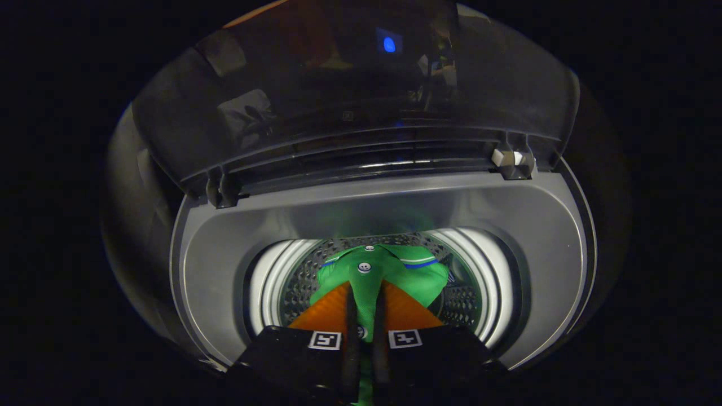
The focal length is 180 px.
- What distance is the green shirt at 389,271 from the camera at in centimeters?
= 13.7
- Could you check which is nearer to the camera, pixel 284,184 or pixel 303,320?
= pixel 303,320
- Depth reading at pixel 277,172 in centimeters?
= 11.8
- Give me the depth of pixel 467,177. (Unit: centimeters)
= 10.4
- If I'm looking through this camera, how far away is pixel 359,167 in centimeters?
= 11.6
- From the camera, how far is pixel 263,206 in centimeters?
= 11.6
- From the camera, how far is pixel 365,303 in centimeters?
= 10.6
